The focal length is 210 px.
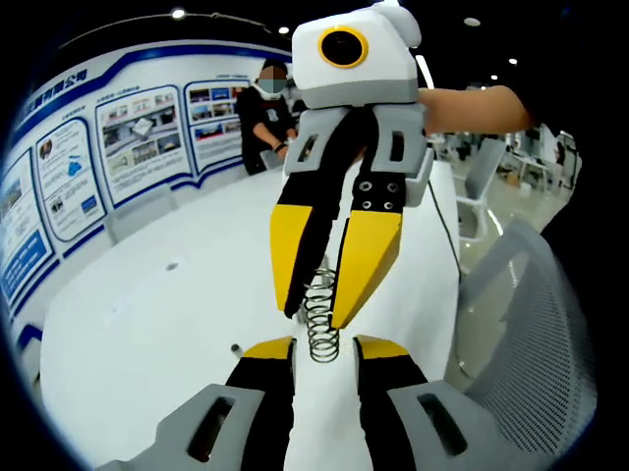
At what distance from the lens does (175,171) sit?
1.70 metres

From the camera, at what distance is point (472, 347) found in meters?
0.22

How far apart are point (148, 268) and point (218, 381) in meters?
0.44

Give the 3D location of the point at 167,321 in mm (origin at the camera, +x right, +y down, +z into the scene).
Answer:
(-280, 149, 286)

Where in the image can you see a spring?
[321, 305]

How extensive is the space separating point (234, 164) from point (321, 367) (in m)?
2.58

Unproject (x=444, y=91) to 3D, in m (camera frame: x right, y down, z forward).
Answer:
(0.126, -0.151, 0.142)

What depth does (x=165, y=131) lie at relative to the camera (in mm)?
1446

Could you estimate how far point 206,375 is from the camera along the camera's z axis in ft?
0.68

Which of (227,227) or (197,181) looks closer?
(227,227)

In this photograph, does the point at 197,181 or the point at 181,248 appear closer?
the point at 181,248

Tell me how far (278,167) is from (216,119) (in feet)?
4.32

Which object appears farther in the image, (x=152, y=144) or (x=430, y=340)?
(x=152, y=144)

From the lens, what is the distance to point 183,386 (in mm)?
185

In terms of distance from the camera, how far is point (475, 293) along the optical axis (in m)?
0.27

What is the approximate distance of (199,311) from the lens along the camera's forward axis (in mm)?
312

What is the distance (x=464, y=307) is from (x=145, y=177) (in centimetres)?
235.6

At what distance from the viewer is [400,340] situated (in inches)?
9.55
